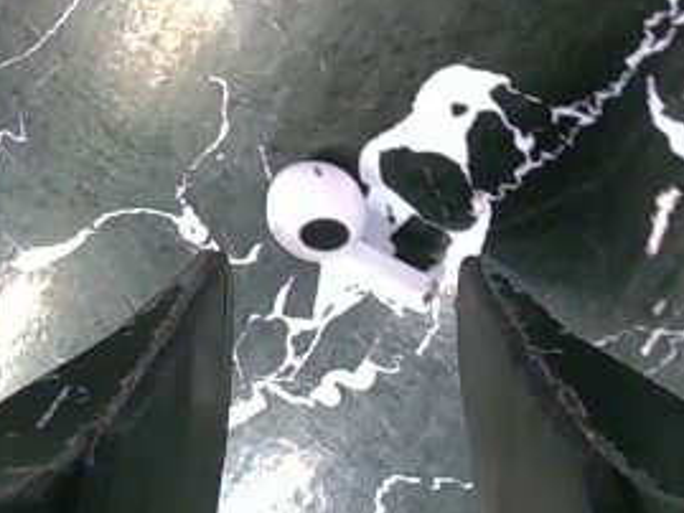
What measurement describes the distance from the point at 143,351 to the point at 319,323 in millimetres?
71

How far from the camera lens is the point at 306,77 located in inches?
6.14

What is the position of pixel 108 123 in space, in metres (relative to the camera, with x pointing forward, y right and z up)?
(0.170, -0.040, 0.023)

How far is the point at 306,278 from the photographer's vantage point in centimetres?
17.1

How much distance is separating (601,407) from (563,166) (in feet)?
0.22

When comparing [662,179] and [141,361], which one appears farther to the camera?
[662,179]

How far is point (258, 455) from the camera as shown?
0.19 metres

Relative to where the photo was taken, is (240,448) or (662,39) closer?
(662,39)

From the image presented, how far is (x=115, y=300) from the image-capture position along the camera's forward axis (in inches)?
7.30

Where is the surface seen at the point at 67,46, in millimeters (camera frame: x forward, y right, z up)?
(166, -47, 36)

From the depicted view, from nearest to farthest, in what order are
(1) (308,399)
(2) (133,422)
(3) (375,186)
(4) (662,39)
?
1. (2) (133,422)
2. (4) (662,39)
3. (3) (375,186)
4. (1) (308,399)

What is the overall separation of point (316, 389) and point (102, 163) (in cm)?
5.5

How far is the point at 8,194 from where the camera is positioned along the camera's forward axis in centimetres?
18.3

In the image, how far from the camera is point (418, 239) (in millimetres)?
162

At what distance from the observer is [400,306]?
0.551 feet

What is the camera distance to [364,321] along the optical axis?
0.17 m

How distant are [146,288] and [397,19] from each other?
0.07 meters

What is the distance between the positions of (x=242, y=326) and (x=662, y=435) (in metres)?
0.11

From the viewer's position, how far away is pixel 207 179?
0.17 meters

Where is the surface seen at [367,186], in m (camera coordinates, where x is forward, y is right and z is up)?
(0.160, 0.004, 0.011)

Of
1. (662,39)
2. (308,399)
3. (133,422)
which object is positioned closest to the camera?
(133,422)

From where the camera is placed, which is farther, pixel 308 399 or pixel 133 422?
pixel 308 399

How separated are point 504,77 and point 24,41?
8.2 centimetres
